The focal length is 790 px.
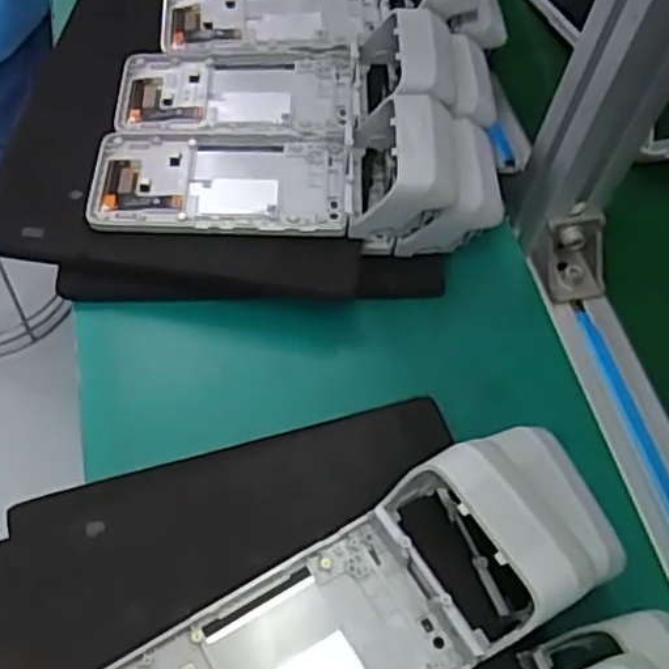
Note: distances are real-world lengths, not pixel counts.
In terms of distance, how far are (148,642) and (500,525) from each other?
166mm

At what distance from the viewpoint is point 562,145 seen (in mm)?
454

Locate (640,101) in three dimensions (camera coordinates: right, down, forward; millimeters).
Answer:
(152, -118, 430)

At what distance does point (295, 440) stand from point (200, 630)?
116 millimetres

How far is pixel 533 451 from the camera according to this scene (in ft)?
1.300

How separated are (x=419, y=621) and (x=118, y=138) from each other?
348 mm

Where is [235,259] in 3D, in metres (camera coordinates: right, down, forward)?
(-0.063, -0.045, 0.477)

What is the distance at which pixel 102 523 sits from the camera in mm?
385

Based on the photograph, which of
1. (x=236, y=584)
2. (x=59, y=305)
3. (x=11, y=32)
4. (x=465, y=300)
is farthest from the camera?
(x=59, y=305)

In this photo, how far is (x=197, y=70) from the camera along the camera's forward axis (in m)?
0.546

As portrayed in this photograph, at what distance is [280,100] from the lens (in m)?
0.535

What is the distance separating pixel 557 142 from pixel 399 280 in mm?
119

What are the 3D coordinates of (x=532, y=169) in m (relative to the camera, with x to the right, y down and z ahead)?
(0.113, -0.097, 0.489)

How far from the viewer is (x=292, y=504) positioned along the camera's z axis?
397 mm

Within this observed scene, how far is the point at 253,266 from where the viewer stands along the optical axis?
477mm

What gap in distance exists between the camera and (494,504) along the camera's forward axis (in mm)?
354

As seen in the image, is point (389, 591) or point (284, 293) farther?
point (284, 293)

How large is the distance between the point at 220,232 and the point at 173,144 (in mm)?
78

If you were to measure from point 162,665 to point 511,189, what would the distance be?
0.364m

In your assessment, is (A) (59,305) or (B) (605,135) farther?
(A) (59,305)

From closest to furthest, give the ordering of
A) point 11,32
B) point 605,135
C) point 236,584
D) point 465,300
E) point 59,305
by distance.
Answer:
1. point 236,584
2. point 605,135
3. point 465,300
4. point 11,32
5. point 59,305

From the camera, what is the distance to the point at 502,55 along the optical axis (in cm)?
67.3
